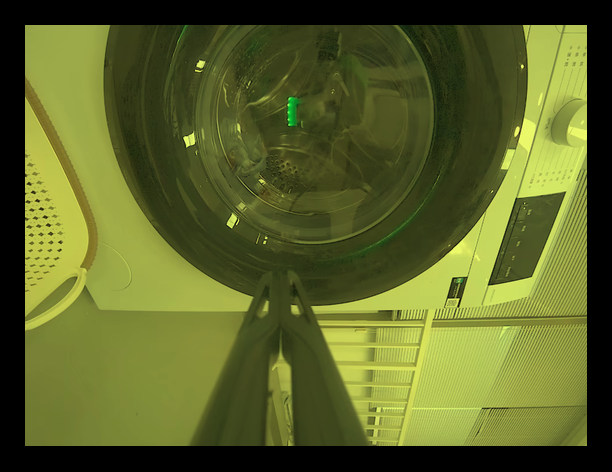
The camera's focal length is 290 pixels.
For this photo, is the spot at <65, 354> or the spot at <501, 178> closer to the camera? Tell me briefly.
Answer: The spot at <501, 178> sits closer.
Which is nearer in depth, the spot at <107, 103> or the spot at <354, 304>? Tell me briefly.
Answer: The spot at <107, 103> is nearer.
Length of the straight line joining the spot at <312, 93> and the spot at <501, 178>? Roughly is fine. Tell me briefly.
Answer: They're about 230 mm apart.
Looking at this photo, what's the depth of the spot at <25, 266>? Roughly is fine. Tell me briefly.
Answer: It's roughly 341 mm from the lens.
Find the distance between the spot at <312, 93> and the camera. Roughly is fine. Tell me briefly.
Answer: Close to 343 mm.
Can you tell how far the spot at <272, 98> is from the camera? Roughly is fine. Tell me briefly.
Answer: The spot at <272, 98> sits about 349 mm away.
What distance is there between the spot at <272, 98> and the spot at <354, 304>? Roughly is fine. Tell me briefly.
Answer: They're about 320 mm apart.
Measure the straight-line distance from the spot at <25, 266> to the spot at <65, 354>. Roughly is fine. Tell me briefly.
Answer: Estimated: 204 mm.
